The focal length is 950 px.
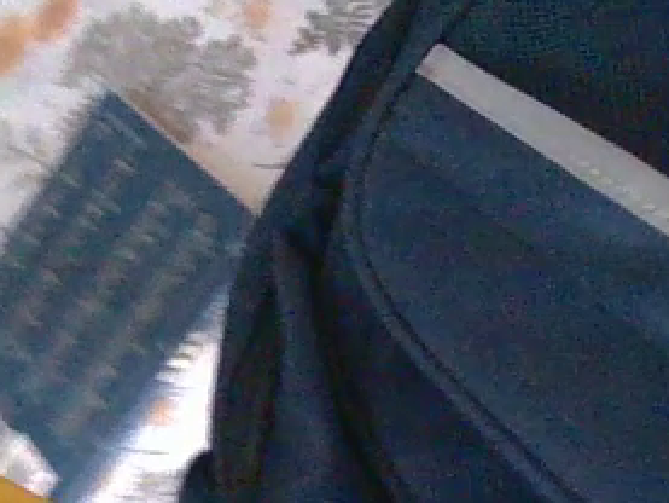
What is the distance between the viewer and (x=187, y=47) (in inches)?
17.97

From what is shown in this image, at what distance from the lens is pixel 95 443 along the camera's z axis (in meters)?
0.394

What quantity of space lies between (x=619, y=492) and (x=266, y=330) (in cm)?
10.2

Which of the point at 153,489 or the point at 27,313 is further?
the point at 27,313

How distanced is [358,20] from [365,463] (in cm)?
23.5

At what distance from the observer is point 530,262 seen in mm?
220

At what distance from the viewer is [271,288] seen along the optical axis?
0.258m

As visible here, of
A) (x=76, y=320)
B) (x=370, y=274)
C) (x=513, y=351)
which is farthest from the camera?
(x=76, y=320)

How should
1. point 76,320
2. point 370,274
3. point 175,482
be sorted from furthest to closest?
point 76,320 → point 175,482 → point 370,274

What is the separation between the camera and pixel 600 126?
22.1 cm

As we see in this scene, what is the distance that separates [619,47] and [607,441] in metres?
0.095

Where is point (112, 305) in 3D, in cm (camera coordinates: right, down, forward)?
(-9.6, 2.4, 41.3)

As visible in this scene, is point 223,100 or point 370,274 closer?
point 370,274

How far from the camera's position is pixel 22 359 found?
431 millimetres

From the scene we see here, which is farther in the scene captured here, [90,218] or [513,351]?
[90,218]

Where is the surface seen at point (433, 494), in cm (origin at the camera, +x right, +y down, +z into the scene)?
(2.3, 5.6, 21.2)

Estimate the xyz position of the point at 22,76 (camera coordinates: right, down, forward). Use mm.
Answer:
(-167, -93, 521)

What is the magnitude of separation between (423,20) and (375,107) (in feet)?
0.095

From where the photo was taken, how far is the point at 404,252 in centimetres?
23.8

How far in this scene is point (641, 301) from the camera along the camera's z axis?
0.665 ft

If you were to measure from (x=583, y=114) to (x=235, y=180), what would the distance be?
0.696ft

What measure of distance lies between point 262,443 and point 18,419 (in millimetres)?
233

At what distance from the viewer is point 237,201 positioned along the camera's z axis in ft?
1.299
